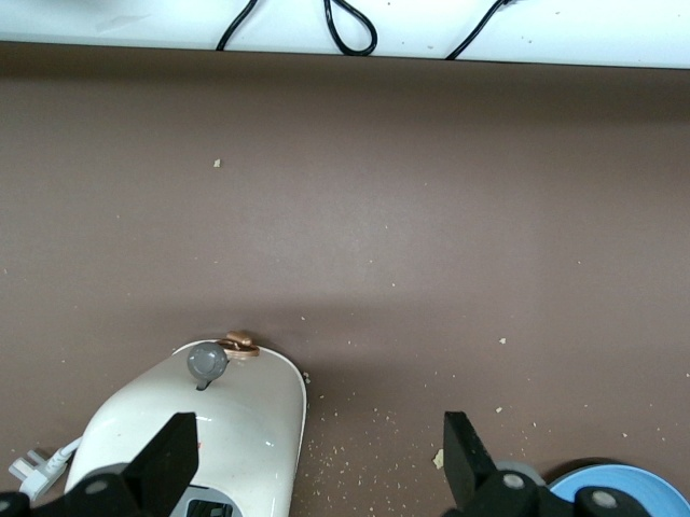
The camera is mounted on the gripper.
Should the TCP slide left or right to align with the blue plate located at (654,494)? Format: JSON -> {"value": "right"}
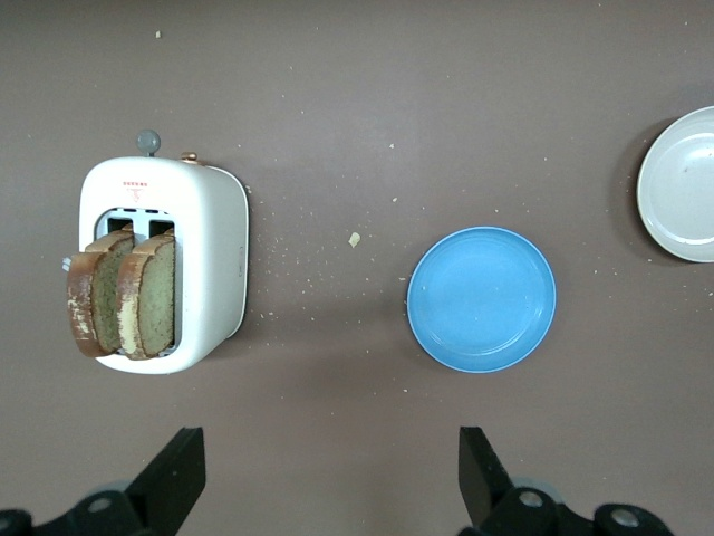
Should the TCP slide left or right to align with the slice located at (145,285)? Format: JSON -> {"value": "left"}
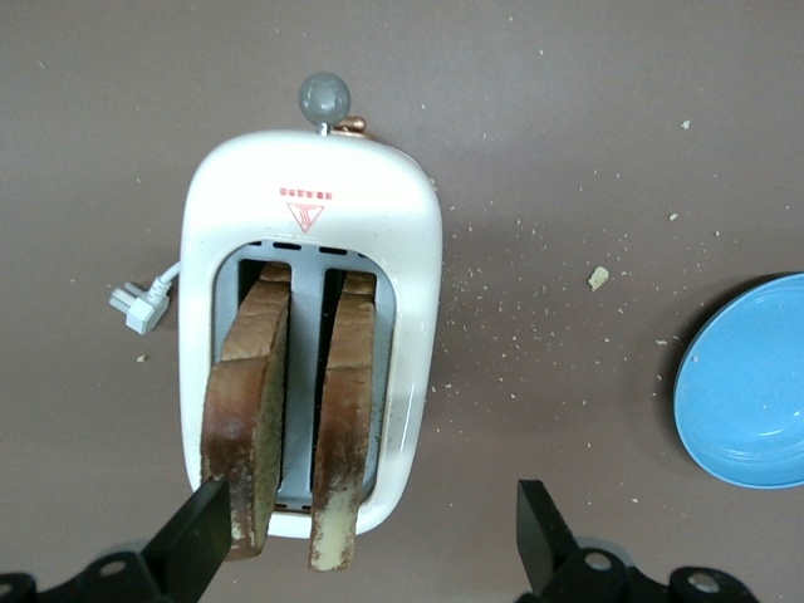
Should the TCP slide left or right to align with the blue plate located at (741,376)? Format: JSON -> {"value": "right"}
